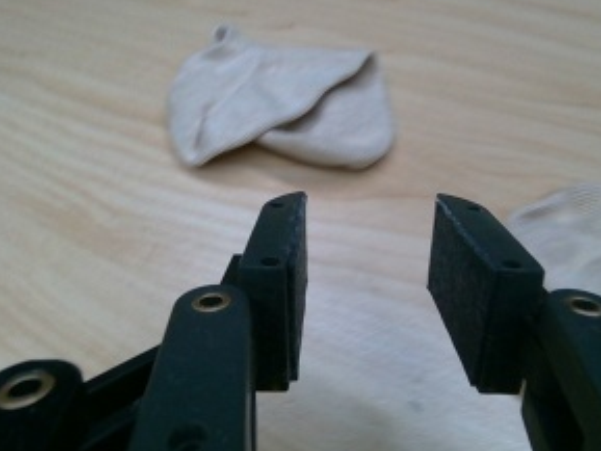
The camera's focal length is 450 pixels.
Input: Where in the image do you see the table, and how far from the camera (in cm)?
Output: (281, 109), 20.5 centimeters
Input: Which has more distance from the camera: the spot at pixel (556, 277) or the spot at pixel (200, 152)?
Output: The spot at pixel (200, 152)
